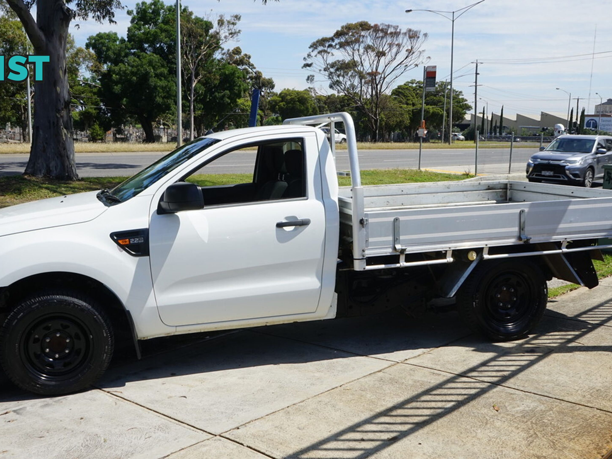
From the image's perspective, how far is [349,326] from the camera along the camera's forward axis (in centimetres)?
659

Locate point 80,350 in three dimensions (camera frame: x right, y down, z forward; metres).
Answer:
(-1.64, 0.88, 4.70)

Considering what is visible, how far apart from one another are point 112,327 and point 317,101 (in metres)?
74.3

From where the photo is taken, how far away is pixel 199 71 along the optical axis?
50849 millimetres

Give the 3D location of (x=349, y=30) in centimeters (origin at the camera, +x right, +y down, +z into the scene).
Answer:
(363, -1676, 5565)

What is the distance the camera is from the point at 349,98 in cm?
6461

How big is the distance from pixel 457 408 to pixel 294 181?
2.14 m

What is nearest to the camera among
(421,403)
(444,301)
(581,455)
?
(581,455)

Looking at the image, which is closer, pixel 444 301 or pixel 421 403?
pixel 421 403

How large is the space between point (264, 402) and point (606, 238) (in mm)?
3765

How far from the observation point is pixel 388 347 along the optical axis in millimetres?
5893

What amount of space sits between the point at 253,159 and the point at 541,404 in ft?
10.2

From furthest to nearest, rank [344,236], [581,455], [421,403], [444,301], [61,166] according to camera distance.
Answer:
[61,166], [444,301], [344,236], [421,403], [581,455]

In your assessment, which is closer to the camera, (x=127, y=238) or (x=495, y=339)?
(x=127, y=238)

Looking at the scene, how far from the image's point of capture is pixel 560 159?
66.9ft

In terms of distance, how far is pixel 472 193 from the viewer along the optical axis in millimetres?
7546

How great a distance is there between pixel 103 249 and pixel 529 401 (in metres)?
3.18

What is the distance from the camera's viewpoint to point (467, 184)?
757cm

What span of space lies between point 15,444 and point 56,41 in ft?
41.9

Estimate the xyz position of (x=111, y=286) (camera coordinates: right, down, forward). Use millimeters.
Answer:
(-1406, 416, 4687)

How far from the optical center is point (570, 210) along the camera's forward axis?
235 inches

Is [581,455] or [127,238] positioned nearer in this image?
[581,455]

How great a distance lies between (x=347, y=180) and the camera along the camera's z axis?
1225 centimetres
